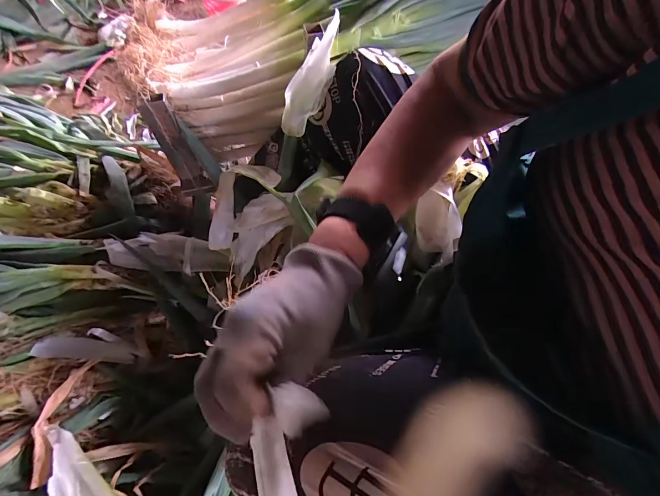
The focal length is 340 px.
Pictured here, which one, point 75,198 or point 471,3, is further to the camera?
point 75,198

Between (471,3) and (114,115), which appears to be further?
(114,115)

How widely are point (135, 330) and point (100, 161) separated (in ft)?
1.330

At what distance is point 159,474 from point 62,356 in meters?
0.256

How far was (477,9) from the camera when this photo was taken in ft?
1.613

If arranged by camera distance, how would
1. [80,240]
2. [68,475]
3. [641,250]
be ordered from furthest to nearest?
[80,240]
[68,475]
[641,250]

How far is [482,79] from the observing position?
26.2cm

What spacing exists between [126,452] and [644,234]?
0.693 meters

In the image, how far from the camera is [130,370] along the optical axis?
59.8 cm

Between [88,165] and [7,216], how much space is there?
6.85 inches

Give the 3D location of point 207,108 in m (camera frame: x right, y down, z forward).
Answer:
(-0.199, -0.228, 0.549)

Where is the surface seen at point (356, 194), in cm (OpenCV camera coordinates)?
(2.2, -4.6, 28.6)

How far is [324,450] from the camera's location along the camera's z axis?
26.4 cm

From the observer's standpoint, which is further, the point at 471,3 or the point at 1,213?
the point at 1,213

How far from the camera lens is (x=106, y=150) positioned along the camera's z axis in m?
0.758

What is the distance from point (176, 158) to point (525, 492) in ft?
2.046

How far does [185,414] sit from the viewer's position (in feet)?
1.898

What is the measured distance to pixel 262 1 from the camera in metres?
0.598

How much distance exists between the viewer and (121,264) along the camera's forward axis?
0.634 meters

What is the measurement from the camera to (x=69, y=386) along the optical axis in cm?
55.5

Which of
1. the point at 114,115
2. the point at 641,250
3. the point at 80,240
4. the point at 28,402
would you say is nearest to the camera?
the point at 641,250

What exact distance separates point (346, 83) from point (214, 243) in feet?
1.123

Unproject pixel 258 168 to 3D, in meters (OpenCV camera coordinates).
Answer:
(-0.106, -0.119, 0.505)
